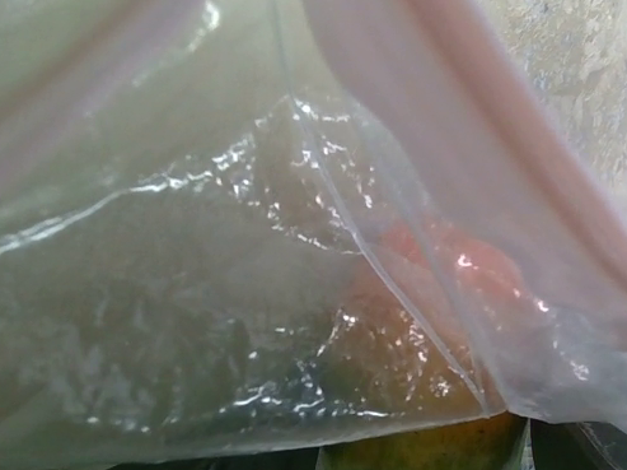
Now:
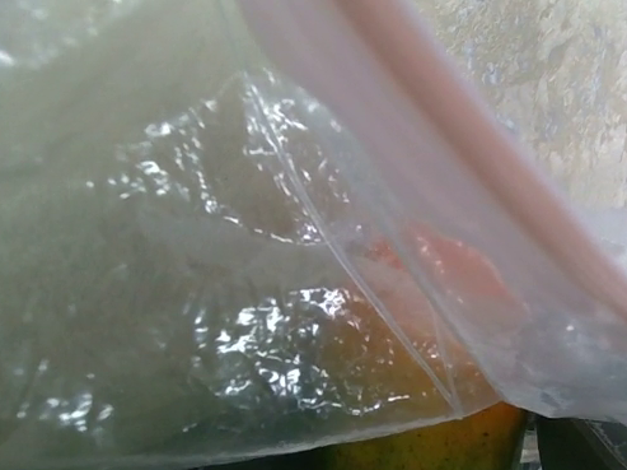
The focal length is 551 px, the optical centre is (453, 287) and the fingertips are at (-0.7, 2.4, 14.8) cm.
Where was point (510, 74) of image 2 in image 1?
[556, 84]
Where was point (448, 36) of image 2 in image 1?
[514, 36]
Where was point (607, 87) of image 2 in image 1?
out of view
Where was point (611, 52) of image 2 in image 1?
out of view
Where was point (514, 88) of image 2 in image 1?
[556, 98]
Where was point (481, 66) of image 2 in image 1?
[534, 71]
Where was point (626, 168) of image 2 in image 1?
out of view
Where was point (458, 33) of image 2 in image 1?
[522, 36]
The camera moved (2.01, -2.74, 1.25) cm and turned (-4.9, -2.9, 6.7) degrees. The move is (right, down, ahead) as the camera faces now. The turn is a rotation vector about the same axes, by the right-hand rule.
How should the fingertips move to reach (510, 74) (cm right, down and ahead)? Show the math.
Same point in image 1: (556, 84)
Lens distortion: small
Corrected for the turn = (556, 84) rotated by (4.9, 2.9, -6.7) degrees = (561, 13)
Disparity in y = 13 - 74 = -61 px
Pixels from centre = 13 - 287 = -274 px
Depth = (focal length * move down - pixels from centre * move ahead) / disparity = (551 * (-2.74) - (-274) * 1.25) / (-61) = (-1509.74 - (-342.5)) / (-61) = -1167.24 / (-61) = 19.1 cm
Right of the camera = (x - centre x) * depth / focal length = (510 - 453) * 19.1 / 551 = 2.0 cm
Down from the camera = (y - centre y) * depth / focal length = (74 - 287) * 19.1 / 551 = -7.4 cm
From the fingertips = (right, down, depth) - fingertips = (2.0, -7.4, 19.1) - (-0.7, 2.4, 14.8) = (2.7, -9.8, 4.3) cm
Between the fingers? no
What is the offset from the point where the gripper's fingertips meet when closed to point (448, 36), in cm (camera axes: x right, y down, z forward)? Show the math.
Same point in image 1: (514, 36)
Lens distortion: small
Corrected for the turn = (514, 36) rotated by (4.9, 2.9, -6.7) degrees = (512, -32)
Disparity in y = -32 - 36 = -68 px
Pixels from centre = -32 - 287 = -319 px
Depth = (focal length * move down - pixels from centre * move ahead) / disparity = (551 * (-2.74) - (-319) * 1.25) / (-68) = (-1509.74 - (-398.75)) / (-68) = -1110.99 / (-68) = 16.3 cm
Right of the camera = (x - centre x) * depth / focal length = (448 - 453) * 16.3 / 551 = -0.1 cm
Down from the camera = (y - centre y) * depth / focal length = (36 - 287) * 16.3 / 551 = -7.4 cm
From the fingertips = (right, down, depth) - fingertips = (-0.1, -7.4, 16.3) - (-0.7, 2.4, 14.8) = (0.6, -9.8, 1.5) cm
Between the fingers? no
